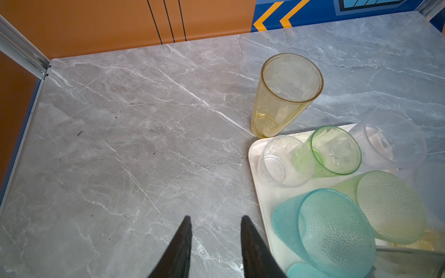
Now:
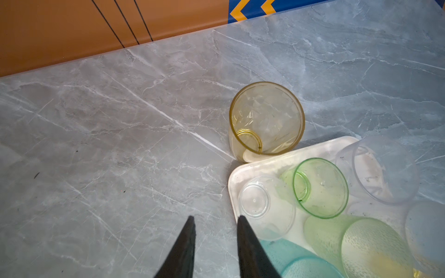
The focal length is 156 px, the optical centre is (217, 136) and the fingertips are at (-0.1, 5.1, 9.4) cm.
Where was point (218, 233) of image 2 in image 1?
[237, 197]
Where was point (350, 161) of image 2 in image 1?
[362, 128]
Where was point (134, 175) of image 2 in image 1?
[164, 141]
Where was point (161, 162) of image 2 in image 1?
[188, 133]
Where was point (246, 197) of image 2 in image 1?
[264, 167]
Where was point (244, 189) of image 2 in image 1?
[262, 160]
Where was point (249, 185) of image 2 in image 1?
[267, 157]
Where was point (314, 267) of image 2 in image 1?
[330, 198]
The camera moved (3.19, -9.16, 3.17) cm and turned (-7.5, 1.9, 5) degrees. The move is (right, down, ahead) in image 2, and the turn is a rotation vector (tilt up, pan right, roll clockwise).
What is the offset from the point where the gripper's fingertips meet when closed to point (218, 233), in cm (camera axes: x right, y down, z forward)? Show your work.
Match in image 1: (237, 197)
Lens distortion: small
With the camera's turn undone = (237, 197) rotated by (7.5, -1.9, -5) degrees = (235, 173)
Shift in y = 173 - 233 = -60 px
Pixels from centre = 173 - 136 = 37 px
Depth = (focal length × move down - pixels from centre × move ahead) / shift = (156 × (-9.16) - 37 × 3.17) / (-60) = (-1428.96 - 117.29) / (-60) = -1546.25 / (-60) = 25.8 cm
Right of the camera ≈ 0.3 cm
Down from the camera ≈ 15.0 cm
From the fingertips = (right, down, depth) - fingertips = (0.3, 15.0, 25.8) - (-0.1, 5.1, 9.4) = (0.4, 9.9, 16.4) cm
Between the fingers? no
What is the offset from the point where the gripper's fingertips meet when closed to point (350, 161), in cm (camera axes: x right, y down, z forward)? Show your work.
Match in image 1: (362, 128)
Lens distortion: small
With the camera's turn undone = (362, 128) rotated by (7.5, -1.9, -5) degrees = (353, 95)
Shift in y = 95 - 161 = -66 px
Pixels from centre = 95 - 136 = -41 px
Depth = (focal length × move down - pixels from centre × move ahead) / shift = (156 × (-9.16) - (-41) × 3.17) / (-66) = (-1428.96 - (-129.97)) / (-66) = -1298.99 / (-66) = 19.7 cm
Right of the camera ≈ 16.9 cm
Down from the camera ≈ 3.0 cm
From the fingertips = (right, down, depth) - fingertips = (16.9, 3.0, 19.7) - (-0.1, 5.1, 9.4) = (17.0, -2.1, 10.3) cm
Between the fingers? no
